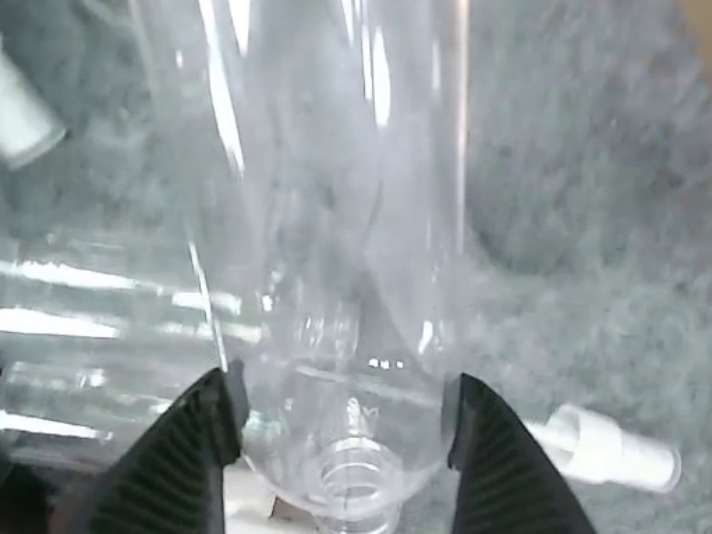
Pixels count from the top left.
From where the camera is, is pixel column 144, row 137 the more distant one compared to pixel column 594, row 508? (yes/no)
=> No
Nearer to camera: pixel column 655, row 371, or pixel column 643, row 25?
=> Pixel column 643, row 25
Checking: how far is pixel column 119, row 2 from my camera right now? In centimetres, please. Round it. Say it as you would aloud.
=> Fifteen centimetres
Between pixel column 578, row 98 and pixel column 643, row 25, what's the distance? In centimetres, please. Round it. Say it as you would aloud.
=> Two centimetres
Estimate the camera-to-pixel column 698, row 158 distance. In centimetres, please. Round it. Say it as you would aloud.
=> Sixteen centimetres
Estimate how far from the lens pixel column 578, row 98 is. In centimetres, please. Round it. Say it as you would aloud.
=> Sixteen centimetres
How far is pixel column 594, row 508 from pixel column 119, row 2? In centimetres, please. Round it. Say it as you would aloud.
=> Twenty-three centimetres
